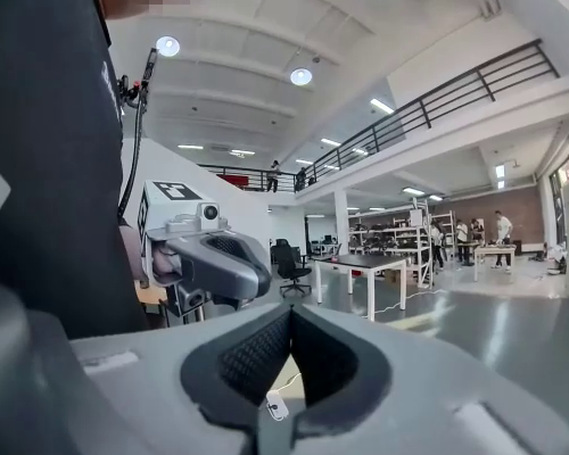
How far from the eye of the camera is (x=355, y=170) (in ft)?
11.961

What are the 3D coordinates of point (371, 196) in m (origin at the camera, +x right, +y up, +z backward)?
(2.860, 1.009, -5.223)

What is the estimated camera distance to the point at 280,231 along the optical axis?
667.9cm

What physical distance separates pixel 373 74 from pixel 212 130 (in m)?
6.217

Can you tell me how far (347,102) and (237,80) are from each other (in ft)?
11.390

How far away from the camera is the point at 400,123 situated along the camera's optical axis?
2.930m

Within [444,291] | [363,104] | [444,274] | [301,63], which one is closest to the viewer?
[444,291]

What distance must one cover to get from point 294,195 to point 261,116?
335.7 cm

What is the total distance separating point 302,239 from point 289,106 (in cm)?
524.5

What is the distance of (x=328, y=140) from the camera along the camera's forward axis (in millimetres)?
6596

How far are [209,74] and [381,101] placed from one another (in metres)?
5.489

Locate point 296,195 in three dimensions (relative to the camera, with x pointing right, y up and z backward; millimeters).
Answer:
(435, 1185, -6218)

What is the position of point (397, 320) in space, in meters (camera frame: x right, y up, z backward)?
(1.324, -1.123, -1.696)

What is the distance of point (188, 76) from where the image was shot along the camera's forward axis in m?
3.814

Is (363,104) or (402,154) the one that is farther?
(363,104)

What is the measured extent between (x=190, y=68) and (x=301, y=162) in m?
6.218

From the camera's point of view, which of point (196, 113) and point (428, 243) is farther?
point (196, 113)

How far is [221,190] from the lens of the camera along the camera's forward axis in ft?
13.026

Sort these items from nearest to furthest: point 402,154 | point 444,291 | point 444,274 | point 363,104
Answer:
point 444,291, point 402,154, point 444,274, point 363,104

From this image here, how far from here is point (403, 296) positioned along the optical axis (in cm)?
192.8

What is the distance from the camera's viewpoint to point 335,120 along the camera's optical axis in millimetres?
4800

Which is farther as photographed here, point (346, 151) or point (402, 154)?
point (346, 151)

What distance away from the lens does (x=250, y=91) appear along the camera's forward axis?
15.661ft
